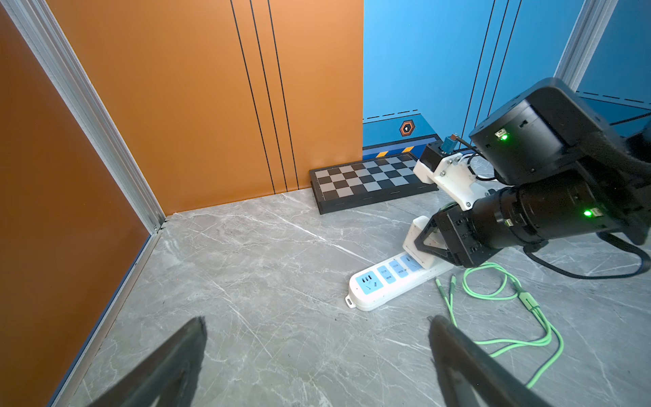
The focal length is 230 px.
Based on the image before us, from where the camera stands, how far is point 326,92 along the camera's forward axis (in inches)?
22.40

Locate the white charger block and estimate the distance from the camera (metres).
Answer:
[411,239], 0.371 metres

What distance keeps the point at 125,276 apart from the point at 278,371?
445 millimetres

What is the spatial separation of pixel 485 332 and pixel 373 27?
0.59m

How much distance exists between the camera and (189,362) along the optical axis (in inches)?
3.18

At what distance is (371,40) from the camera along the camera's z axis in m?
0.53

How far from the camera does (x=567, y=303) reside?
0.34 meters

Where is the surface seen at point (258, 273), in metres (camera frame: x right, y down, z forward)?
(-0.115, 0.132, 0.437)

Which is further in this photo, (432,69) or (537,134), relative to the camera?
(432,69)

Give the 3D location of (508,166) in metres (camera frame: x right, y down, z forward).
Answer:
(0.167, -0.027, 0.202)

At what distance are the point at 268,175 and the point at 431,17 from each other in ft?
1.76

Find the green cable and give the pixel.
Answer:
(528, 302)

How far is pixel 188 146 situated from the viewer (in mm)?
572

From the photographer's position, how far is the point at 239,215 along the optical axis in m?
0.59

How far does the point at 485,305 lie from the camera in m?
0.35

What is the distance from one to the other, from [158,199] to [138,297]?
28.8 centimetres

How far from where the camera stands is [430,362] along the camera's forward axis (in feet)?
0.98

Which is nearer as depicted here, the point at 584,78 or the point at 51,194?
the point at 51,194

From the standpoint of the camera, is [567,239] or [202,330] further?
[567,239]
